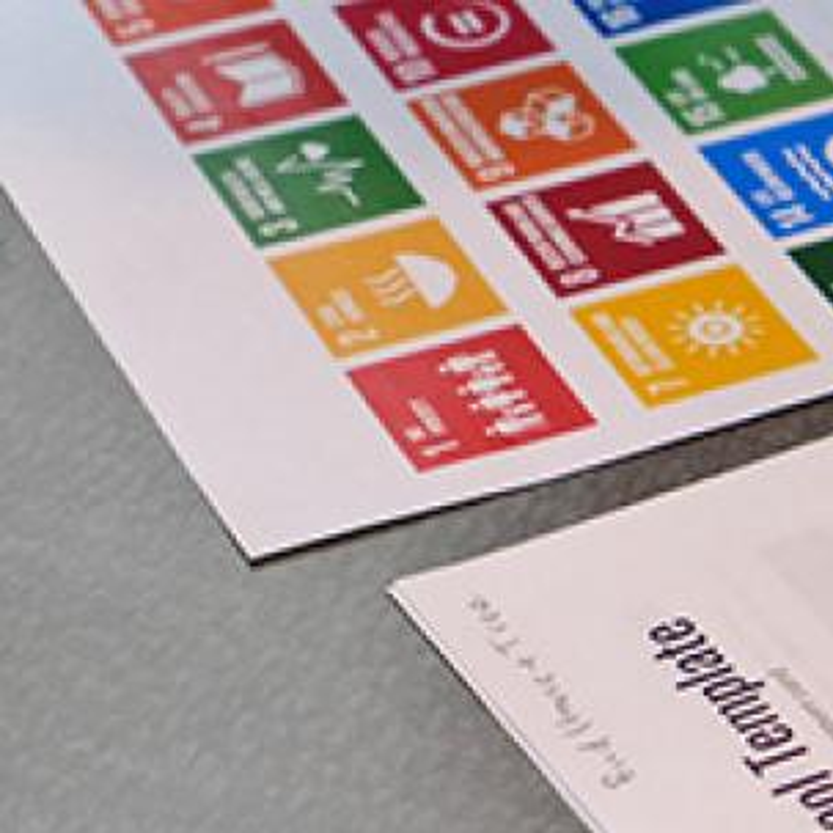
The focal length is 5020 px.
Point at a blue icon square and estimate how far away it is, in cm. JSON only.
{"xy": [817, 171], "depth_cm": 105.8}
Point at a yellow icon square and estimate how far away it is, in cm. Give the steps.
Position in the image: (694, 336)
Endpoints: (592, 336), (798, 336)
Size in the image = 798 - 592 = 206 px
Real size ≈ 4.2 cm
Distance = focal length * real size / size in the image = 5020 * 4.2 / 206 = 102.3 cm
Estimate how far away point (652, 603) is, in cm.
95.3
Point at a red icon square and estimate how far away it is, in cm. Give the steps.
Position in the image: (471, 400)
Endpoints: (367, 402), (573, 394)
Size in the image = sqrt((573 - 367)^2 + (402 - 394)^2) = 206 px
Real size ≈ 4.1 cm
Distance = focal length * real size / size in the image = 5020 * 4.1 / 206 = 99.9 cm
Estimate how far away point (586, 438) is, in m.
0.990
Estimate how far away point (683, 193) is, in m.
1.050
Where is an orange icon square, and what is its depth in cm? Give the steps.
Position in the image: (386, 287)
Endpoints: (287, 290), (487, 284)
Size in the image = sqrt((487 - 287)^2 + (290 - 284)^2) = 200 px
Real size ≈ 4.1 cm
Distance = focal length * real size / size in the image = 5020 * 4.1 / 200 = 102.9 cm
